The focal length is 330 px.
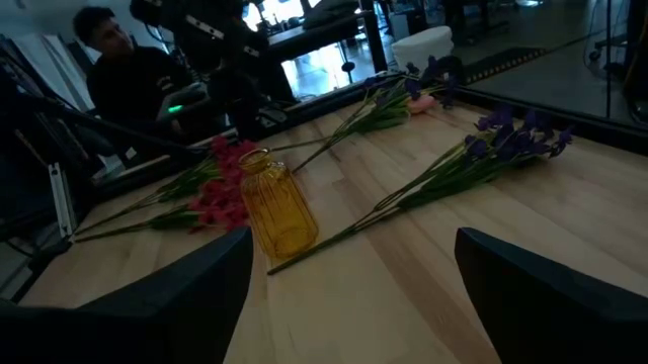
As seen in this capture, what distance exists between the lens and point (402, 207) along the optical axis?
358 mm

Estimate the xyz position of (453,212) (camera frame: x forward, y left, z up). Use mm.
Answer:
(332, -128, -29)

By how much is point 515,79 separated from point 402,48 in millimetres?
1147

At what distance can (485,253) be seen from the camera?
0.090 m

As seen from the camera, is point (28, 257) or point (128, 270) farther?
point (28, 257)

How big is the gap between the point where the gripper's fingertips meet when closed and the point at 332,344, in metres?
0.171

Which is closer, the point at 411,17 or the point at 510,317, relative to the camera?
the point at 510,317

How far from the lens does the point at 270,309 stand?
29.4cm

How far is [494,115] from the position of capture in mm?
418

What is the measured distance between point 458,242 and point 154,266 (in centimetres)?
41.0

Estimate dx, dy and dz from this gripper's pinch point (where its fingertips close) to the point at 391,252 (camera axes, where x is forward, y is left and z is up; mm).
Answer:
(201, -51, -46)

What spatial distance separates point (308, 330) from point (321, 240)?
0.111m

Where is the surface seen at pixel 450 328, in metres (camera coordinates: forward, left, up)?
(0.229, -0.087, -0.101)

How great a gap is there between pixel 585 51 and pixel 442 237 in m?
3.616

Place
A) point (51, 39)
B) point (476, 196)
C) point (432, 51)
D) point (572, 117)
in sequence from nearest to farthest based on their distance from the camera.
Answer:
point (476, 196) < point (572, 117) < point (432, 51) < point (51, 39)

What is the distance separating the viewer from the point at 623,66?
2.319 m

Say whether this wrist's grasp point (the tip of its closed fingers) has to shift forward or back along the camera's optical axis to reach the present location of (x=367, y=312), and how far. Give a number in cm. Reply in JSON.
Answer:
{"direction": "forward", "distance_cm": 15.2}

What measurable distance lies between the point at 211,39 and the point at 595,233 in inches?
20.41

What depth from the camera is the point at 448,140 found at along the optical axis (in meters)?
0.463

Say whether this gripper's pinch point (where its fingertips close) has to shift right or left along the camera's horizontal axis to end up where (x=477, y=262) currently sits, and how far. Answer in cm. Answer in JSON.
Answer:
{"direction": "right", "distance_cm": 3.3}

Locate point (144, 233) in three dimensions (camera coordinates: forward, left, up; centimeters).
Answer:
(50.2, 28.0, -7.5)

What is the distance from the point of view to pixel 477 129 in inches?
18.26

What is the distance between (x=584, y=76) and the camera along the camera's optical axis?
2461 millimetres

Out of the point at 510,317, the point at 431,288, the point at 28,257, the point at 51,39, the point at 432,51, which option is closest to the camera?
the point at 510,317

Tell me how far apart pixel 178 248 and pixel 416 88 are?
0.491 m

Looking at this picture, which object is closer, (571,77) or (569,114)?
(569,114)

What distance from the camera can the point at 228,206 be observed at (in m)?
0.436
